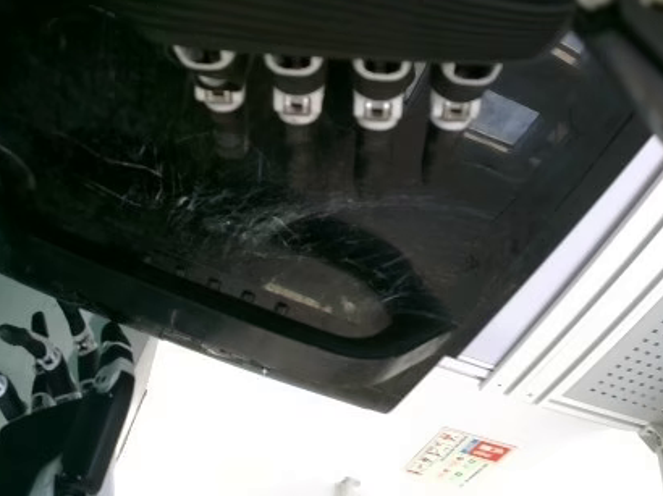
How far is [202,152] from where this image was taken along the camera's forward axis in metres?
0.226

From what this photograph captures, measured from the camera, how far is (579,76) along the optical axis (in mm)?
180

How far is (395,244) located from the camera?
0.788 feet

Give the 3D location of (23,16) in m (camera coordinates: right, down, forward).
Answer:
(-0.109, -0.080, 0.196)

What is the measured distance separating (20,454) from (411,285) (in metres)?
0.215

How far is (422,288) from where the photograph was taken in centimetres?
25.5

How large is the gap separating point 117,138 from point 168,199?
0.105ft

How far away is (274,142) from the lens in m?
0.218

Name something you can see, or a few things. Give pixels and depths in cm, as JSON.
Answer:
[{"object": "scratched door", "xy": [194, 188], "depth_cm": 23.8}]

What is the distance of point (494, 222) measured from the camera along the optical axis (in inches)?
8.84

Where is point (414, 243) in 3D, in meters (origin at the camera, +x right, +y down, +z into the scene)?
(0.032, -0.002, 0.238)

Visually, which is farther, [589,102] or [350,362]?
[350,362]

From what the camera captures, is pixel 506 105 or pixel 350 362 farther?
pixel 350 362

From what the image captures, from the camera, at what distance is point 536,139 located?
197mm

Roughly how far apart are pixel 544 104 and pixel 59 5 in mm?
165

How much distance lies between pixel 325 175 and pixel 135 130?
0.240ft

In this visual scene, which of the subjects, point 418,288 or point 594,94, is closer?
point 594,94

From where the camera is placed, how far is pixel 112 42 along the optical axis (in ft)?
0.657
